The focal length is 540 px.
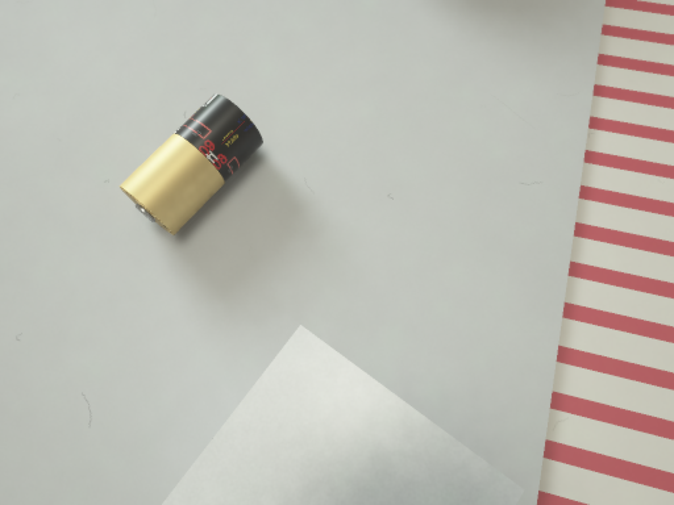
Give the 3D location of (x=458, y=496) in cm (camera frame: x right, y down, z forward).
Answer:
(2.6, 5.2, 11.6)

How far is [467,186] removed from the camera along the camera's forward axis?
0.209 metres

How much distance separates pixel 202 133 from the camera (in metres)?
0.196

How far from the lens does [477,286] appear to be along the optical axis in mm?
195

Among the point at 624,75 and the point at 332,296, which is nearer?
the point at 332,296

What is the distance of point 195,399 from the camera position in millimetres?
188

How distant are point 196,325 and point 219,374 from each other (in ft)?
0.066

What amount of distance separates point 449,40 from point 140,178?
141mm

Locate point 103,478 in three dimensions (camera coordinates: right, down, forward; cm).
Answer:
(-7.8, 7.5, 18.1)

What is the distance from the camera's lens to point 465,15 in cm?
23.8

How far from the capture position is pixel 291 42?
0.787 feet

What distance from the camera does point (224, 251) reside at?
0.207 meters

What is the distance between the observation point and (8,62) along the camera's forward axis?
0.248 metres

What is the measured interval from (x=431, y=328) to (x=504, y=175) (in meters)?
0.067

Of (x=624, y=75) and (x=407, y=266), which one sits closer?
(x=407, y=266)

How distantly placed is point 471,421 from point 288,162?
0.389 ft

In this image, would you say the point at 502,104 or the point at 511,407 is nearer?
the point at 511,407
